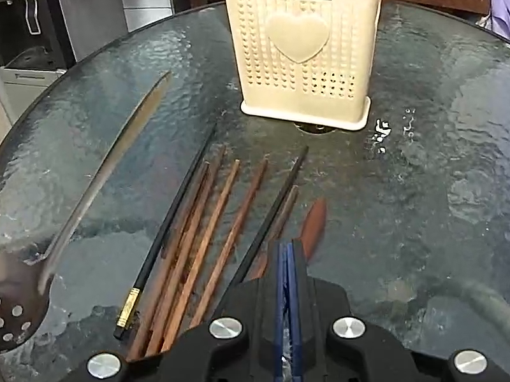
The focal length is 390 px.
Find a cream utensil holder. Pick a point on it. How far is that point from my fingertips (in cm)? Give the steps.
Where the fingertips would meet: at (283, 256), depth ≈ 12.9 cm
Cream utensil holder: at (301, 14), depth ≈ 32.9 cm
Forward = object depth − fingertip depth = 32.9 − 12.9 = 20.0 cm
Right of the fingertips ≈ 1.7 cm
Down from the fingertips ≈ -15.4 cm
Total distance = √(forward² + right² + down²) = √(20.0² + 1.7² + (-15.4)²) = 25.3 cm
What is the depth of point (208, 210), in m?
0.33
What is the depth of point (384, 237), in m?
0.30
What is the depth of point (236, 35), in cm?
36.7
